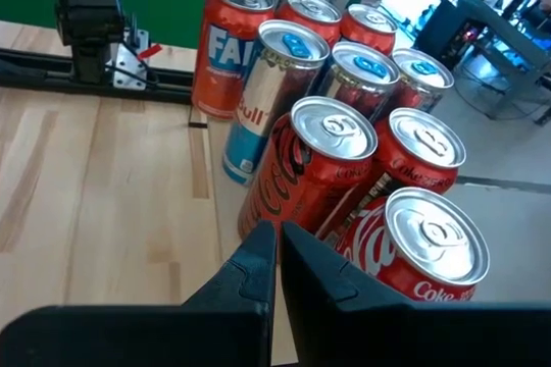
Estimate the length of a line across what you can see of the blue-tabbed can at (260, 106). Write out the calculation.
True span ≈ 13.7 cm
Endpoints: (227, 173), (301, 26)
Span in the image = √((301 - 227)² + (173 - 26)²) = 165 px
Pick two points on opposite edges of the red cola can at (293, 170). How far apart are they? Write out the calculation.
True span ≈ 5.5 cm
Endpoints: (262, 158), (346, 191)
Span in the image = √((346 - 262)² + (191 - 158)²) = 90 px
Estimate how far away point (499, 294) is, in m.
1.564
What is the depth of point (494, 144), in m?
2.497
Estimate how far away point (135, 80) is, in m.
0.559
